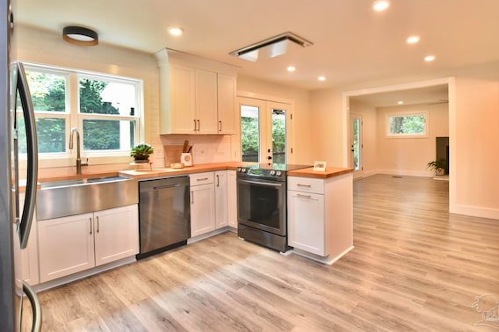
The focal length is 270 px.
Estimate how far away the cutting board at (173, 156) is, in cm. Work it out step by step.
Edges: (169, 144), (169, 167)
Physical span ≈ 31.1 cm
Span in the image = 167 − 144 = 23 px
Depth = focal length × physical span ÷ span in the image = 270 × 31.1 ÷ 23 = 365.1 cm
